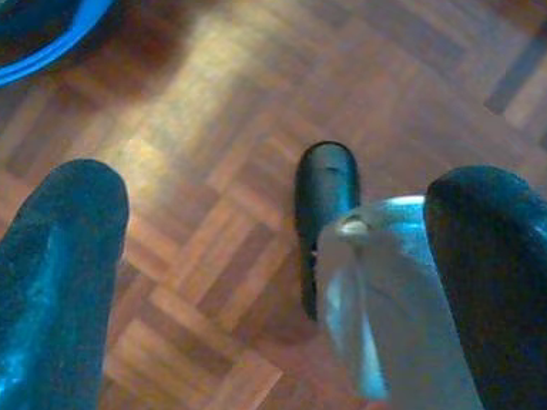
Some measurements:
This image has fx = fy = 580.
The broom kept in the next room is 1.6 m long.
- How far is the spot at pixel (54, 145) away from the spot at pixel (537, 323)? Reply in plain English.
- approx 0.630m
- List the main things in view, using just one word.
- Floor
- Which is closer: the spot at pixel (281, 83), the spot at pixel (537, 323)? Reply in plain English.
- The spot at pixel (537, 323), by the look of it.
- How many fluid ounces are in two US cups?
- 16 fluid ounces
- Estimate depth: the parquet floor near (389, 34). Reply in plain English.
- Roughly 0.625m.
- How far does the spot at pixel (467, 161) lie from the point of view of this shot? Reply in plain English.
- Around 0.637m.
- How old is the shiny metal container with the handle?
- I can't tell its age from the photo.
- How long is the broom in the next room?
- 1.6 m
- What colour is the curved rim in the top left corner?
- Blue
